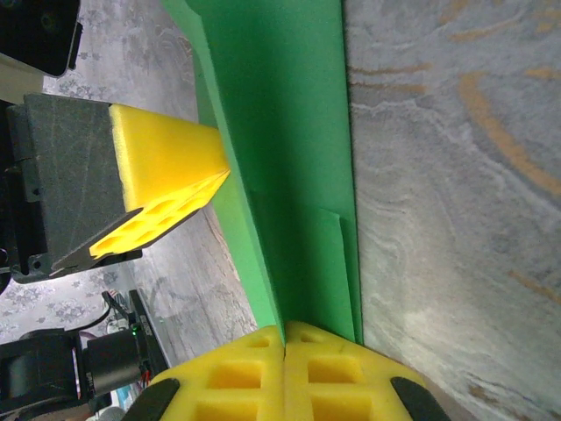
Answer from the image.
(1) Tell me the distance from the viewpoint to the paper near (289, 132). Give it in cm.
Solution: 8.4 cm
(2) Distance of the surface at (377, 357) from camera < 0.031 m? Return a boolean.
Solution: False
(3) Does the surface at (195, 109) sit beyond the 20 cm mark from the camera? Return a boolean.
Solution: False
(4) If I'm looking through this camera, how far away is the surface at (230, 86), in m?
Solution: 0.086 m
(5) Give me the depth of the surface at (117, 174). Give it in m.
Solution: 0.106 m
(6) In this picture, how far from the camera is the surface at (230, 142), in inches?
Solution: 3.5 in
